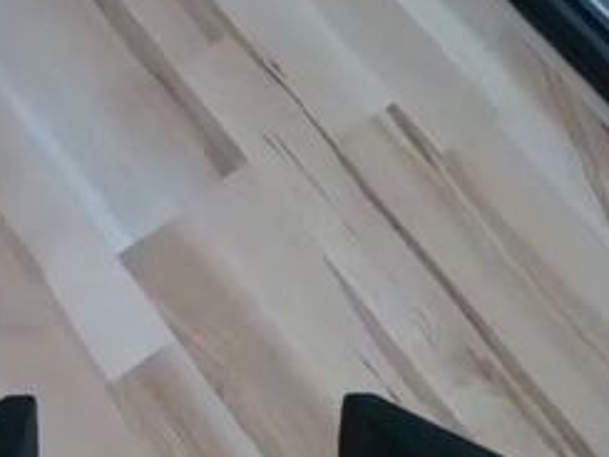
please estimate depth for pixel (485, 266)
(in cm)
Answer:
about 44.2 cm
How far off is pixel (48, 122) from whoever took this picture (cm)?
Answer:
about 41.9 cm
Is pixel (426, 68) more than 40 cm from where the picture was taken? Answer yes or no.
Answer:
yes
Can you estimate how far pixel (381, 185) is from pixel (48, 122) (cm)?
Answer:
about 17.9 cm
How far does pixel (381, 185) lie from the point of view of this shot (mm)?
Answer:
about 447 mm
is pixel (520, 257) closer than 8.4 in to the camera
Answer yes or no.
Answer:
no
